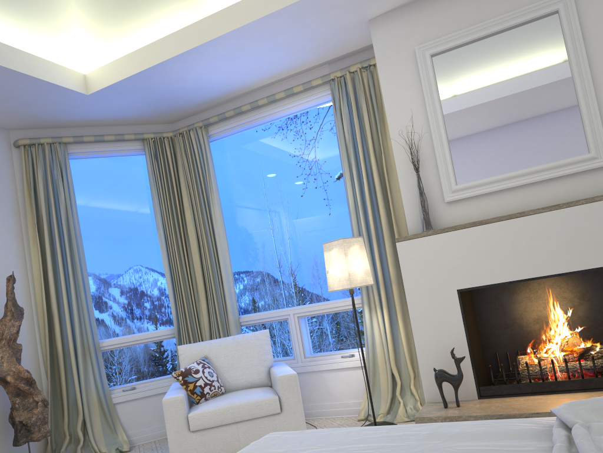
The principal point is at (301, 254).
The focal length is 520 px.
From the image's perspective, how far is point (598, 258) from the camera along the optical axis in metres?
2.61

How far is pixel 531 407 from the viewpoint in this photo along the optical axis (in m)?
2.54

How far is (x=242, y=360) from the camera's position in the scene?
11.4ft

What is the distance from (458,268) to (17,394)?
290 centimetres

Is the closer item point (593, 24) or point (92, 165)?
point (593, 24)

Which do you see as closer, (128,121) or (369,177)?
(369,177)

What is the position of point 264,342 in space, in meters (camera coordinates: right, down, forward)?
(-0.26, 0.60, 3.57)

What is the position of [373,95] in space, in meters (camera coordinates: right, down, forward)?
(0.49, -1.07, 3.53)

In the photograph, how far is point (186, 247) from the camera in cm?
428

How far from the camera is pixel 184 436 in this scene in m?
2.98

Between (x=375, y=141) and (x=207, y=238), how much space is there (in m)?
1.56

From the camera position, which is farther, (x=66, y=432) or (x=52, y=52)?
(x=66, y=432)

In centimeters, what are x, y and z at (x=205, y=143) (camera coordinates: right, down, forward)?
(-77, -89, 417)

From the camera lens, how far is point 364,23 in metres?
3.26

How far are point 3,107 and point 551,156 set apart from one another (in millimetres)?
3479

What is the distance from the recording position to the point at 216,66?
3.50m

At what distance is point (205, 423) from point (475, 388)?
153 cm

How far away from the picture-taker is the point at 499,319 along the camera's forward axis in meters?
3.24

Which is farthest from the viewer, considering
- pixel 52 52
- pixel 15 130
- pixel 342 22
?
pixel 15 130

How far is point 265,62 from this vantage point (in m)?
3.57

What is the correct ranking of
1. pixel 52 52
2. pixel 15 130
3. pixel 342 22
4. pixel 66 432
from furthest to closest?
pixel 15 130, pixel 66 432, pixel 52 52, pixel 342 22

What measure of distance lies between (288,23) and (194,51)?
0.62 metres

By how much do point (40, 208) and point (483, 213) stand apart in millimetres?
3133
